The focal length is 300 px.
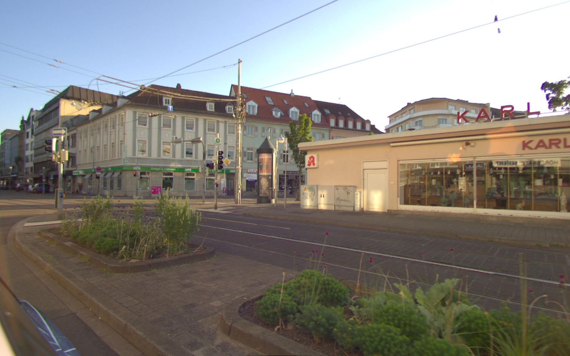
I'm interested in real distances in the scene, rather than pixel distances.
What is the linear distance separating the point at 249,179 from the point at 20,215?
31126 millimetres

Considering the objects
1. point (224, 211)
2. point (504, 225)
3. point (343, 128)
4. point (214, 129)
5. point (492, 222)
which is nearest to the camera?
point (504, 225)

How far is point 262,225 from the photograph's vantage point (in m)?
11.0

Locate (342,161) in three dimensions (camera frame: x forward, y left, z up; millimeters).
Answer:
(17074, -3579, 892)

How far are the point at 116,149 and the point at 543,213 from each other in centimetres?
4242

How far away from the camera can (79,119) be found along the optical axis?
5140 cm

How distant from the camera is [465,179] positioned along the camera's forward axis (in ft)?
54.7

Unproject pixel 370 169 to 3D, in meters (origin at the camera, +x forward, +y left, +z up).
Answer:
(16.11, -4.87, 0.37)

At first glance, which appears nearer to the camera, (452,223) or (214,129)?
(452,223)

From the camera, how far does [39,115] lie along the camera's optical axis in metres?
75.3

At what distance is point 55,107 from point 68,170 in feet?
54.6

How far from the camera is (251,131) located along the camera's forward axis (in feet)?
147

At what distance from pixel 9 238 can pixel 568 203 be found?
18460 millimetres

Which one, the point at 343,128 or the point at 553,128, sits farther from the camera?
the point at 343,128

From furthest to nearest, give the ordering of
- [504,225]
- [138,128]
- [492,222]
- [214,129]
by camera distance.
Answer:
1. [214,129]
2. [138,128]
3. [492,222]
4. [504,225]

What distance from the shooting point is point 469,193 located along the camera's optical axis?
13.6 metres

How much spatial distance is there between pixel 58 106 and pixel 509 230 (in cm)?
7336

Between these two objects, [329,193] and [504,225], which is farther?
[329,193]

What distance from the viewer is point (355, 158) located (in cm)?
1655

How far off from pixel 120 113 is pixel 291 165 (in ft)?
81.1

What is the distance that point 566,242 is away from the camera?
7.36 metres

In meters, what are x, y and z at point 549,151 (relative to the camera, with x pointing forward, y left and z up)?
(11.29, -10.26, 0.96)

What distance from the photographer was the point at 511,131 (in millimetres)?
12001
